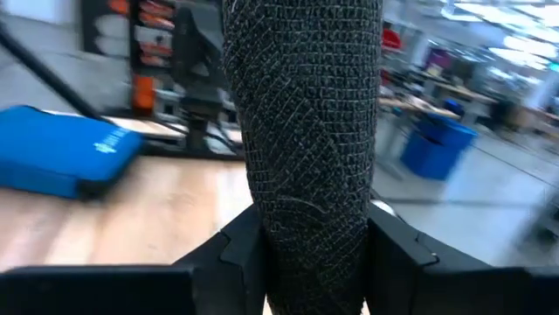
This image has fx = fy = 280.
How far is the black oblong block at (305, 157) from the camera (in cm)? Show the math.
Actual span ~ 3.5 cm
Edges: (244, 157), (373, 157)
Span in the image = 373 - 244 = 129 px
Depth = focal length * actual span / span in the image = 280 * 3.5 / 129 = 7.6 cm
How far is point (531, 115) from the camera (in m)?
4.895
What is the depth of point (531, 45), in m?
4.644
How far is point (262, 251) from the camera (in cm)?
7.8
